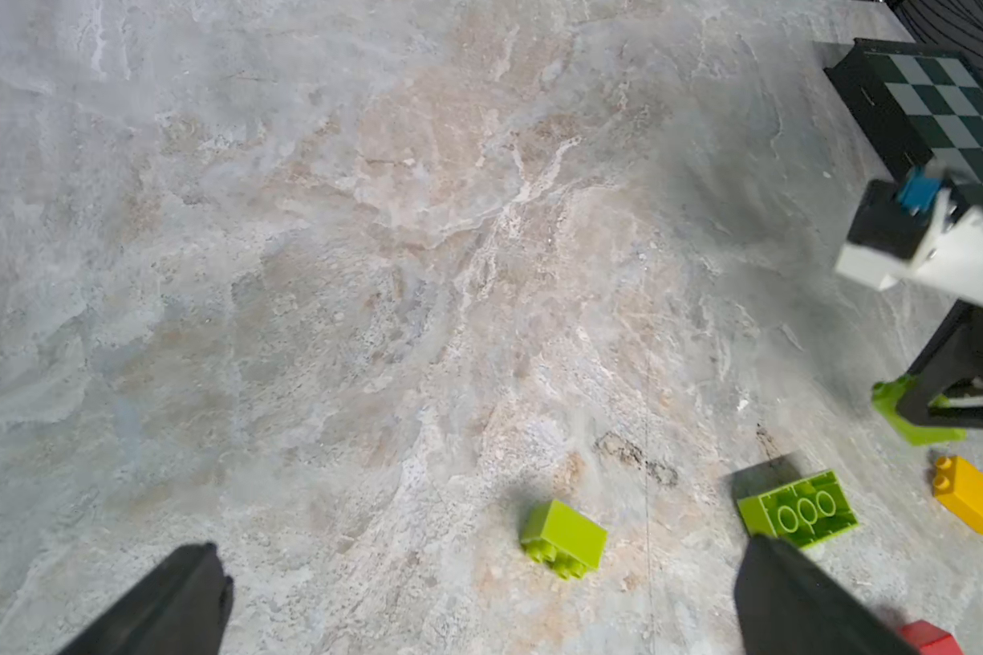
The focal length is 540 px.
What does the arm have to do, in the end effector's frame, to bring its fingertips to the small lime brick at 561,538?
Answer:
1.6 inches right, 5.8 inches down and 4.6 inches forward
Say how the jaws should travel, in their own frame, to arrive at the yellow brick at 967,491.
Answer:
13.2 inches right, 8.4 inches down and 7.9 inches forward
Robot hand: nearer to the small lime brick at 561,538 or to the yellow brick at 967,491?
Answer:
the small lime brick
